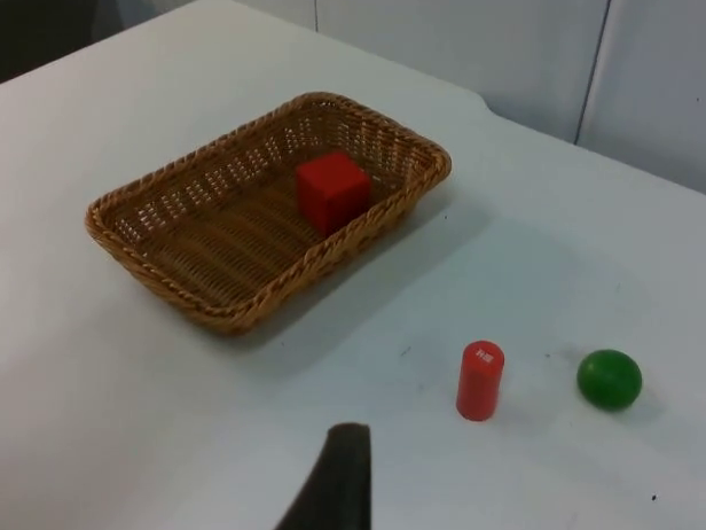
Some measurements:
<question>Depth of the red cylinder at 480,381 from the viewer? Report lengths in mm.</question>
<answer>approx. 471 mm</answer>
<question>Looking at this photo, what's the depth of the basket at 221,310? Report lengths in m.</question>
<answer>approx. 0.508 m</answer>
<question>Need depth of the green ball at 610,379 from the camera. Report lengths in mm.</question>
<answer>approx. 488 mm</answer>
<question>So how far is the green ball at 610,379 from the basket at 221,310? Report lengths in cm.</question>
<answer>approx. 28.0 cm</answer>
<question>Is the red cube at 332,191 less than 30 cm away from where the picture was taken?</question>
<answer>no</answer>
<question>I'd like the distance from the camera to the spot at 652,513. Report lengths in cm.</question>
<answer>approx. 45.1 cm</answer>
